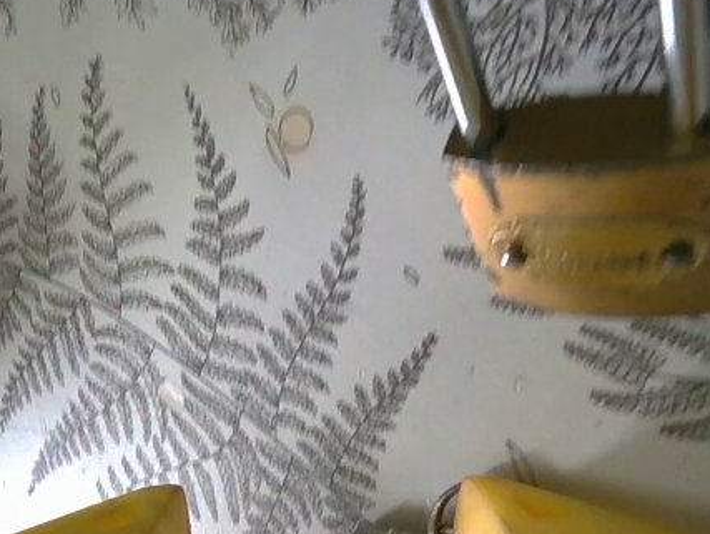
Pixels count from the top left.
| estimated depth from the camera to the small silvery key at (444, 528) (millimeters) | 101 |
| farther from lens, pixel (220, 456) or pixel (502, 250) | pixel (220, 456) |
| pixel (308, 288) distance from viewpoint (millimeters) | 113 |
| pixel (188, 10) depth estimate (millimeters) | 126 |
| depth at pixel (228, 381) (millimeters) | 122 |
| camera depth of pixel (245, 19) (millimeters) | 120 |
